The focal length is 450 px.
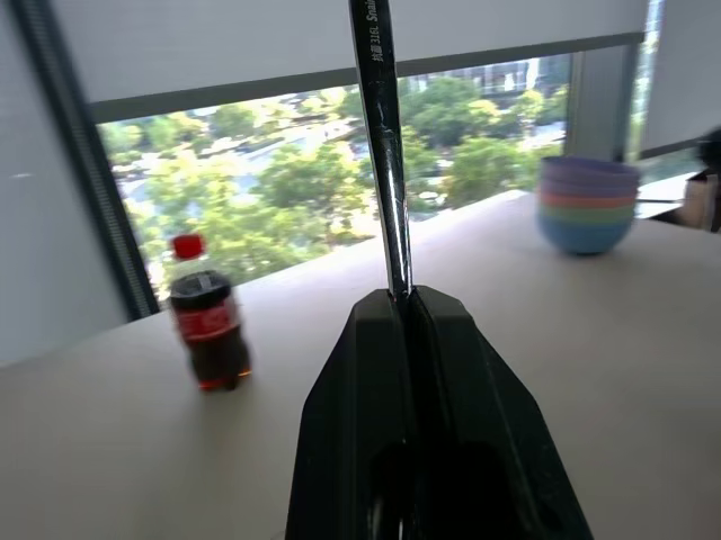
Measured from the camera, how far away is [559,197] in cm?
57.1

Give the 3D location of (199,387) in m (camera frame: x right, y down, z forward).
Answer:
(-0.150, 0.106, 0.400)

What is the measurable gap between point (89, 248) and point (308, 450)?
2.599ft

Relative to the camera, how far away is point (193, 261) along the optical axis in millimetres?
390

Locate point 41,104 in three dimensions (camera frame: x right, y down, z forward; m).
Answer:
(-0.464, -0.240, 0.626)

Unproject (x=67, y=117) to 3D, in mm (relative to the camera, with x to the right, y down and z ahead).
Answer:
(-435, -225, 638)

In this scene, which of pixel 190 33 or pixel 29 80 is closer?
pixel 29 80

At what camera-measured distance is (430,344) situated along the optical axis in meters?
0.072

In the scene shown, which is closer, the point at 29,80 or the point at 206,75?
the point at 29,80

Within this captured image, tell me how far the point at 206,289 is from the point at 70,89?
500 mm

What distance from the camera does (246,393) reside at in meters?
0.392

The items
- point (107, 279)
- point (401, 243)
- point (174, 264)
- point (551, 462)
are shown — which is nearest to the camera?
point (551, 462)

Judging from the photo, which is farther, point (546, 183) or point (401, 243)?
point (546, 183)

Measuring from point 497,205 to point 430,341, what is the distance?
2.427 ft

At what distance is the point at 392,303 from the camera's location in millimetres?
89

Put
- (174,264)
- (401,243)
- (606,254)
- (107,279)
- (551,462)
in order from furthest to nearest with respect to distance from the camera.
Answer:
(107,279) → (606,254) → (174,264) → (401,243) → (551,462)

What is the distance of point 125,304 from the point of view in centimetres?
76.6

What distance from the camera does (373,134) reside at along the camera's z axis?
0.091m

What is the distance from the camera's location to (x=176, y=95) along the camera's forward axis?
85.9cm

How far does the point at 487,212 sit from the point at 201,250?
0.505 m

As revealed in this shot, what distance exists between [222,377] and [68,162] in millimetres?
482

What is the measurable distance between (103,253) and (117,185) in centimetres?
11.9

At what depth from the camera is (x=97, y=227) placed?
70.2cm
